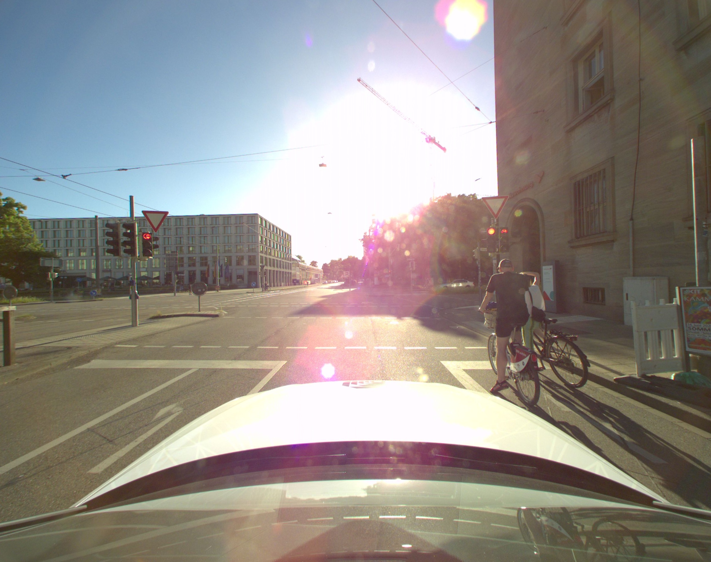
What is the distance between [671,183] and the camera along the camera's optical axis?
20.9 feet

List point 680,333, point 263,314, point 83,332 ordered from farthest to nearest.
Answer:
point 263,314 → point 83,332 → point 680,333

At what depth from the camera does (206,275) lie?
76313 mm

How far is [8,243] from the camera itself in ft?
118

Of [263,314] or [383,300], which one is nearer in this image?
[263,314]

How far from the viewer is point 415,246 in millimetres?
42703

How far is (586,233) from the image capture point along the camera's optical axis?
8.78 metres

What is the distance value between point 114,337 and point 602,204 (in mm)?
14698

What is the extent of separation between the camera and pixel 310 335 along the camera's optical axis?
7685 mm

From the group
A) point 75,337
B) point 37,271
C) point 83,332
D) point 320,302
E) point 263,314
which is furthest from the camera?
point 37,271

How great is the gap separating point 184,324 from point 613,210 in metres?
14.4

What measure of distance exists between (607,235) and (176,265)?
51620 mm

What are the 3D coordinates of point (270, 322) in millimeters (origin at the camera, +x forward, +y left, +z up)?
(10129, 3440, -1627)

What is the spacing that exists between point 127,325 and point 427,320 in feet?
36.3

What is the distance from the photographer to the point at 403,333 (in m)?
8.04

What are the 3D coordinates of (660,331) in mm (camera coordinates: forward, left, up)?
(3689, -4162, -712)

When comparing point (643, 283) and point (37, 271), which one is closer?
point (643, 283)

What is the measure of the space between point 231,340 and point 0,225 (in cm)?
5925

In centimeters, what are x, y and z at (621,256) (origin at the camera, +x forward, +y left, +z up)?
(767, -753, 66)

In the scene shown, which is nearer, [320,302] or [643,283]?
[643,283]

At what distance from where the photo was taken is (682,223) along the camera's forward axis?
6082 millimetres

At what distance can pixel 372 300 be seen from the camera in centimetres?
1986

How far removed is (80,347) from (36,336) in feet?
12.5
